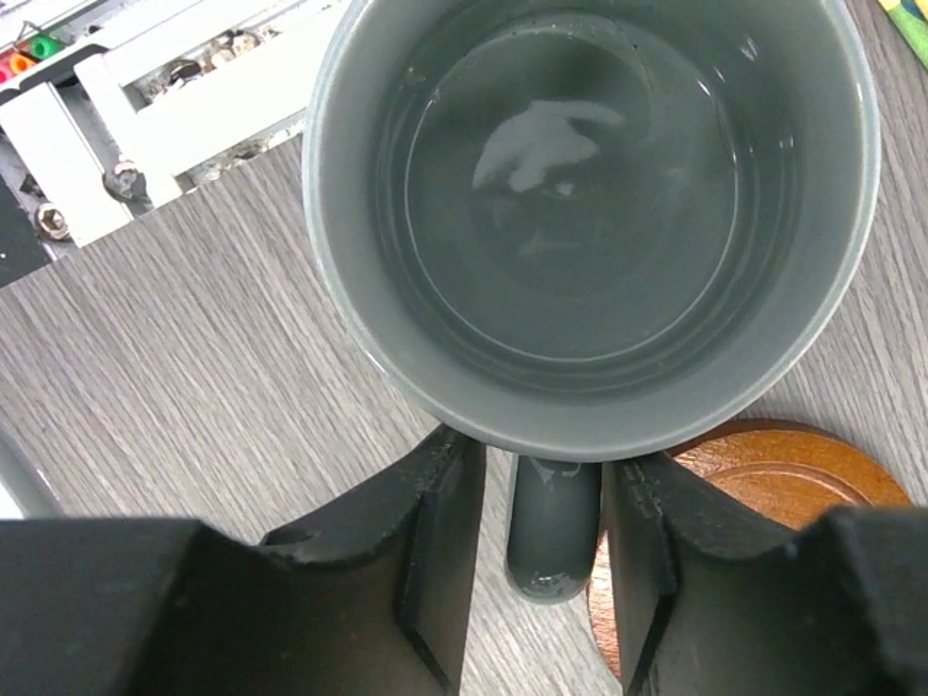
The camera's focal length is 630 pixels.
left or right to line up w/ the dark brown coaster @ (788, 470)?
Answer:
right
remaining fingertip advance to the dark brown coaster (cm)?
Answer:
1.1 cm
